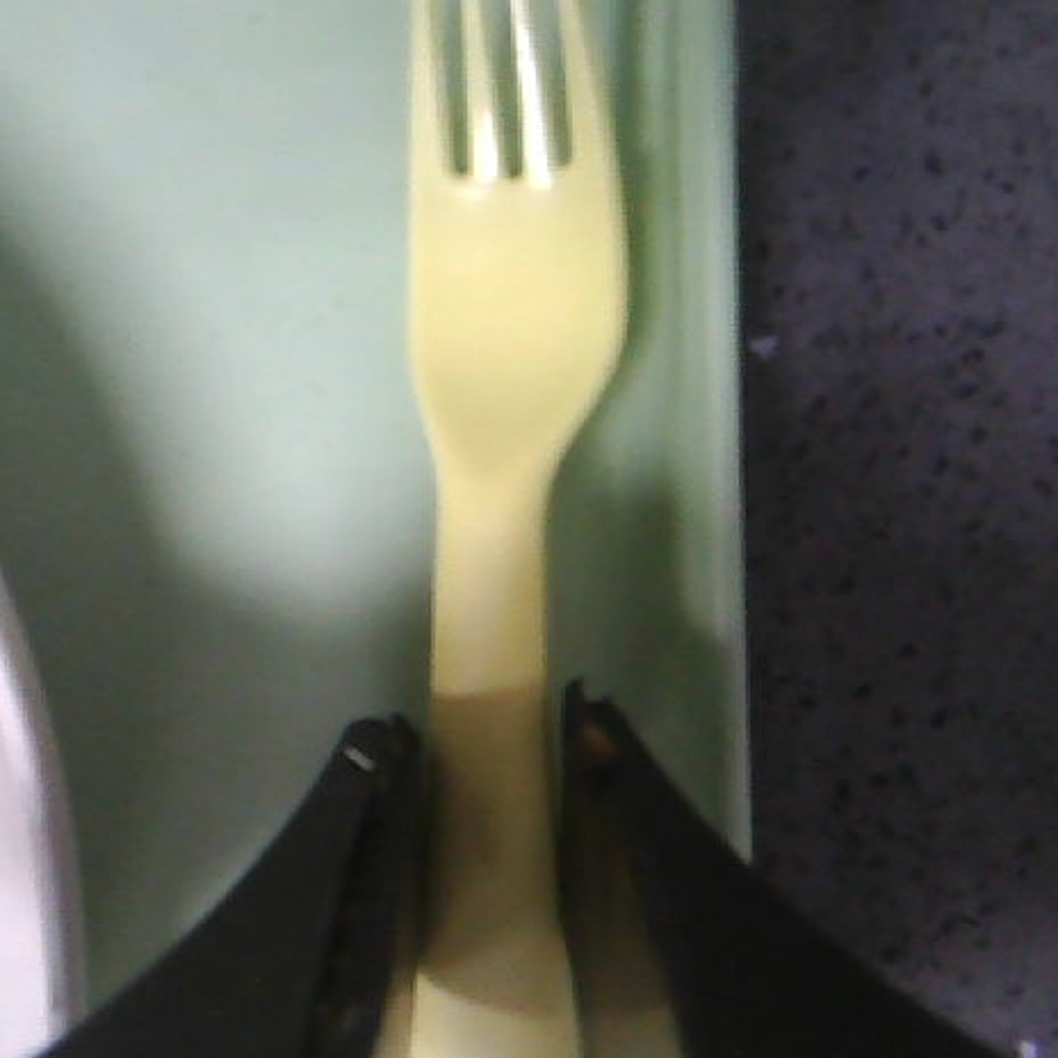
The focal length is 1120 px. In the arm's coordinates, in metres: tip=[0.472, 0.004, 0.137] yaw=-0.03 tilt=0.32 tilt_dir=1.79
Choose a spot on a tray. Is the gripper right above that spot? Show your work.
Tray: at (270, 318)
Spot straight below the gripper: (495, 804)
Offset right in the image: about -0.027 m
Offset up in the image: about 0.052 m
Image right, in the arm's axes = (cos(yaw), sin(yaw)) = (cos(-0.03), sin(-0.03)) = (1.000, -0.030)
Image up, in the arm's axes = (-sin(yaw), cos(yaw)) = (0.030, 1.000)
Move = offset right * image right + offset up * image up = -0.027 * (1.000, -0.030) + 0.052 * (0.030, 1.000) = (-0.025, 0.053) m
New position = tip + move = (0.472, 0.004) + (-0.025, 0.053) = (0.447, 0.057) m
Length of the move = sqrt((-0.025)^2 + 0.053^2) = 0.059 m
Lined up (within 0.02 m)? 0.059 >= 0.02, so no
